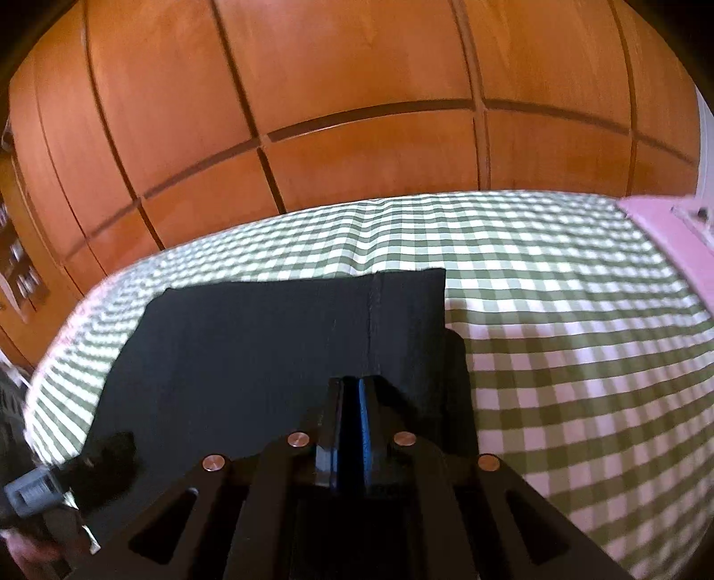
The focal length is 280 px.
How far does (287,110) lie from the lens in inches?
14.61

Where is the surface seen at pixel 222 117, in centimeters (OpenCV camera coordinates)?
(-23.6, -35.3, 37.5)

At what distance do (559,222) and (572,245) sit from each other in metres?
0.061

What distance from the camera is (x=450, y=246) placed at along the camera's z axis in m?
0.288

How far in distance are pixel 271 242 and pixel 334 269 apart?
0.489ft

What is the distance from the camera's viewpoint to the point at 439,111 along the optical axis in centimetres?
34.2

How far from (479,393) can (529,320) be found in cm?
8.3

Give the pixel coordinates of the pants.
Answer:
(268, 339)

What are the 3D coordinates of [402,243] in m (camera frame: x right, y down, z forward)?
(0.058, -0.076, 0.306)

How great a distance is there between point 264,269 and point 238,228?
0.204 meters

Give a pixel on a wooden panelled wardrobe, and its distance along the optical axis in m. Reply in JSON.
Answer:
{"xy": [357, 112], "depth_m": 0.365}

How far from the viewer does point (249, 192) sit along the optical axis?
48.4cm

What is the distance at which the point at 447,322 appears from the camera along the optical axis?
8.34 inches

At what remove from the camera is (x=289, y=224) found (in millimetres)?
421

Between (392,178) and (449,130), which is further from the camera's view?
(392,178)

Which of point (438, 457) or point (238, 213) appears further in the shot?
point (238, 213)

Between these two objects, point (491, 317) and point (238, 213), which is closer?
point (491, 317)

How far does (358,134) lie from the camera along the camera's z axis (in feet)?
1.287

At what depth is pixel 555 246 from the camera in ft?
0.835
